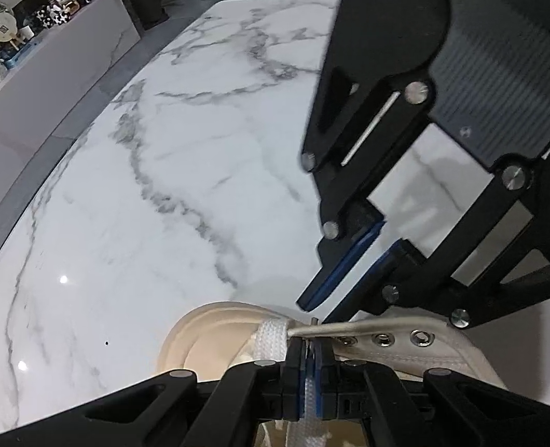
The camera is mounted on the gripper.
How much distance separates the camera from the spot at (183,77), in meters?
0.469 meters

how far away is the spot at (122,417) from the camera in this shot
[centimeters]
7.6 centimeters

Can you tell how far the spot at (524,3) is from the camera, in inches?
3.2 inches

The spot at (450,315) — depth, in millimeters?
123 millimeters

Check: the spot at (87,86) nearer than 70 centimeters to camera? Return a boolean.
False

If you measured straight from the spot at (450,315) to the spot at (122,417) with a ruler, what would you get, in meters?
0.109 meters

